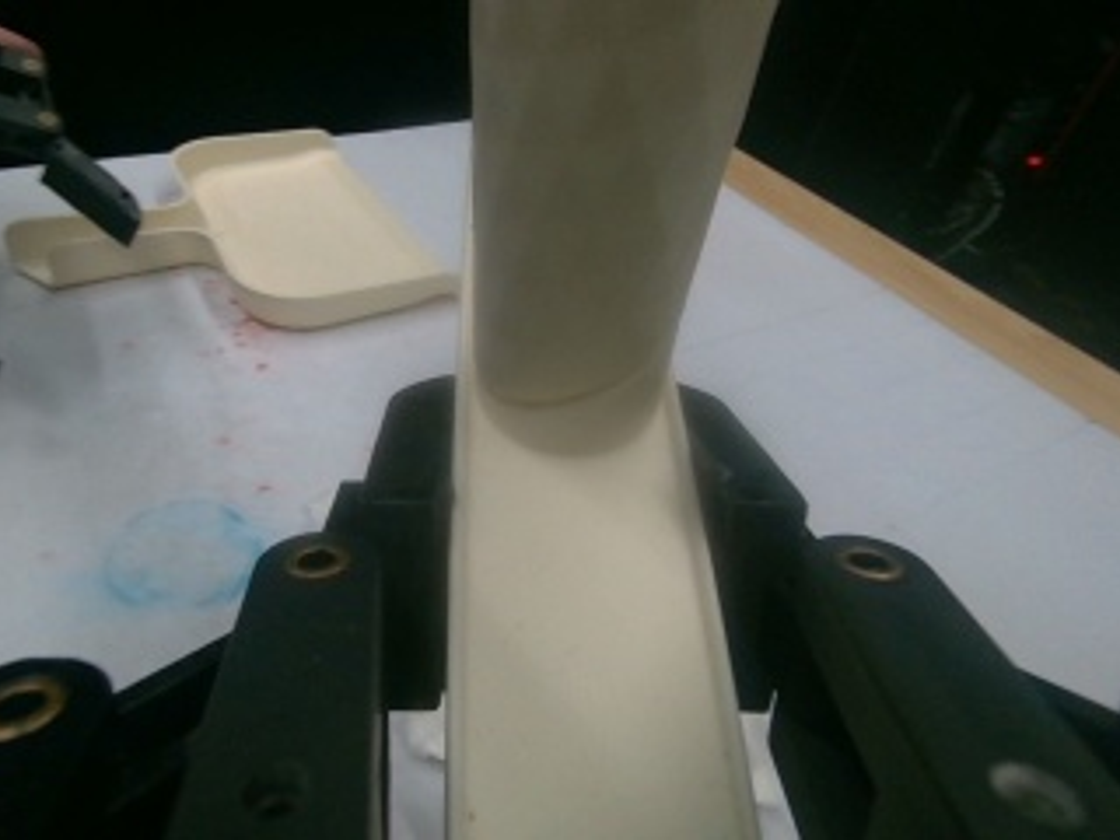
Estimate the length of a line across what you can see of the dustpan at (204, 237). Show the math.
Actual span ≈ 18.4 cm
Endpoints: (12, 255), (395, 220)
Span in the image = √((395 − 12)² + (255 − 220)²) = 385 px
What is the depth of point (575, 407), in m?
0.095
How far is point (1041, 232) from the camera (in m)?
1.644
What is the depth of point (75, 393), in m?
0.294
